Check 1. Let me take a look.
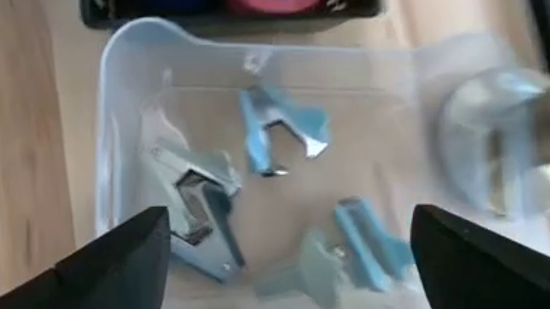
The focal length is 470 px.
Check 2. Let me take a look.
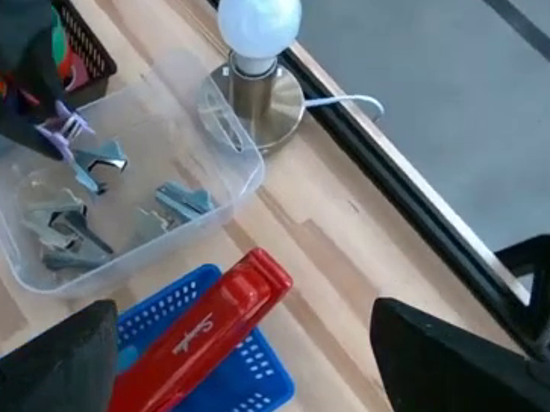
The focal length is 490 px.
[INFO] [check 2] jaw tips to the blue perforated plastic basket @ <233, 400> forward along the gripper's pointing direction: 8.7 in.
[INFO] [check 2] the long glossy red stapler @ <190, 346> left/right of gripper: Left.
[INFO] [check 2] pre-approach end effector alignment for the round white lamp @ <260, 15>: 0.9 in right; 3.0 in up.
